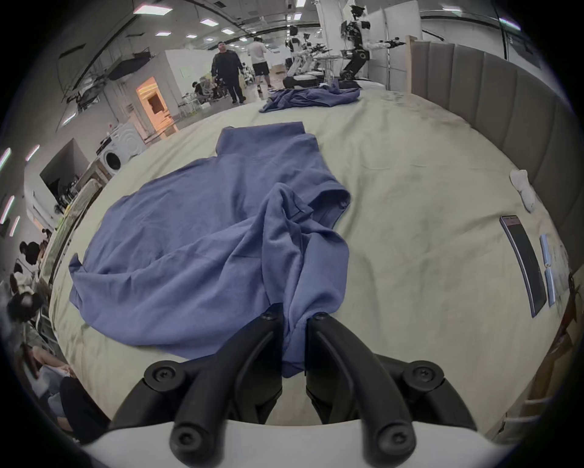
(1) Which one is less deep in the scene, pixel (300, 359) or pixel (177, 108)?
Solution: Pixel (300, 359)
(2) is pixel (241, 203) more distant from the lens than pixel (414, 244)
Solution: Yes
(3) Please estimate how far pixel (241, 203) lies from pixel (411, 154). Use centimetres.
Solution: About 28.7 cm
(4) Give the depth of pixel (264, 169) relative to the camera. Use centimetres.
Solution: About 24.1 cm
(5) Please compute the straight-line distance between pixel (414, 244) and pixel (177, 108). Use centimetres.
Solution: About 783.9 cm
